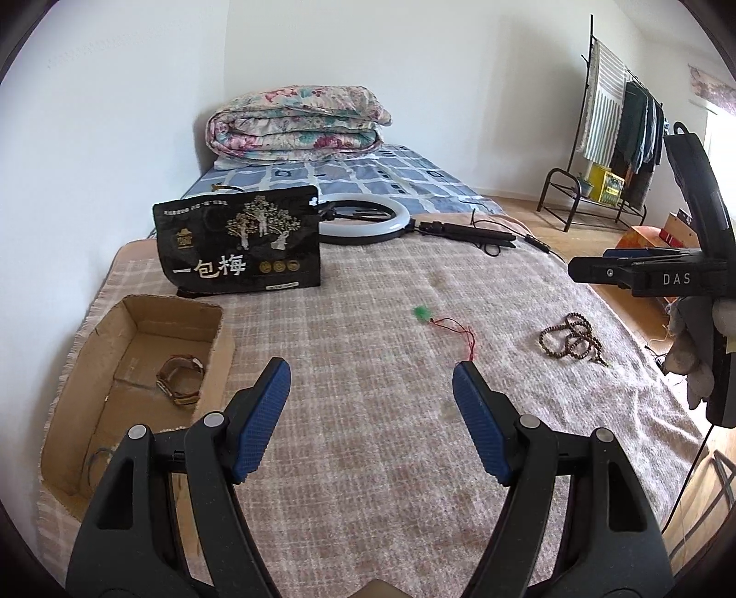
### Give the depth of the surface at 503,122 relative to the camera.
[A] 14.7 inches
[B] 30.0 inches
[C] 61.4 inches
C

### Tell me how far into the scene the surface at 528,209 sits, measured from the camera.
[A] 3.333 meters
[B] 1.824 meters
B

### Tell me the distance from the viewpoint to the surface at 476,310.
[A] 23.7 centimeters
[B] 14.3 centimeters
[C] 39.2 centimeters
C

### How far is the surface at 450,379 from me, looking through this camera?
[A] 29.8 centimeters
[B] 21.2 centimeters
A

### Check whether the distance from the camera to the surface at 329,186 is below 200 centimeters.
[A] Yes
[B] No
A

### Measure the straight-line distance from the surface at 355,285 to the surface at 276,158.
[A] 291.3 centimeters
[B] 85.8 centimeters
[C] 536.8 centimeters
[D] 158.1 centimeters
B

